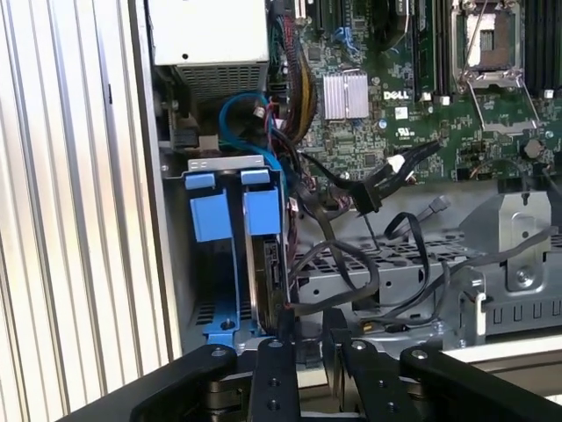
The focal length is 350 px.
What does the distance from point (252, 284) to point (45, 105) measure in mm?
281

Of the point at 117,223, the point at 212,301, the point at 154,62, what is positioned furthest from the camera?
the point at 117,223

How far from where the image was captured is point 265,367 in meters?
0.10

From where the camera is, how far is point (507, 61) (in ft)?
1.16

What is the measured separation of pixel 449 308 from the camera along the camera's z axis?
0.866ft

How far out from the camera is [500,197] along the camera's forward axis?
0.948ft

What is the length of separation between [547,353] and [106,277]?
0.38 m

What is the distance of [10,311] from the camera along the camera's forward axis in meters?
0.35

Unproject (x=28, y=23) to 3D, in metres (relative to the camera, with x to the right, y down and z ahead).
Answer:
(-0.237, -0.179, 0.321)

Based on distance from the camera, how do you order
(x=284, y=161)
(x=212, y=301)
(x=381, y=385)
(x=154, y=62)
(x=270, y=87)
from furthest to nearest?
(x=270, y=87) > (x=212, y=301) > (x=284, y=161) > (x=154, y=62) > (x=381, y=385)

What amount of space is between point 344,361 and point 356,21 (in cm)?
33.0

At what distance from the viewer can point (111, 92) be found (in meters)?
0.34

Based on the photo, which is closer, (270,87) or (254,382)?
(254,382)

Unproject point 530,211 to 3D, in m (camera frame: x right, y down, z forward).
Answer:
(0.210, -0.003, 0.289)

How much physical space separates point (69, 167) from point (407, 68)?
0.35 m

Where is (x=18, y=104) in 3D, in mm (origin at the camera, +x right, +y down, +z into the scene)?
(-251, -106, 327)

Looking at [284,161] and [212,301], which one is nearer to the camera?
[284,161]

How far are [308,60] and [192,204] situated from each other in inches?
8.25

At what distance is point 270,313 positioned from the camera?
0.720 feet

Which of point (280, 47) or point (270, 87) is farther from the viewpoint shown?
point (270, 87)

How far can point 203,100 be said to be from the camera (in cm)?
26.5

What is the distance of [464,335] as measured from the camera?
0.795 ft

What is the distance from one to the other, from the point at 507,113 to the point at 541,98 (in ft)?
0.11
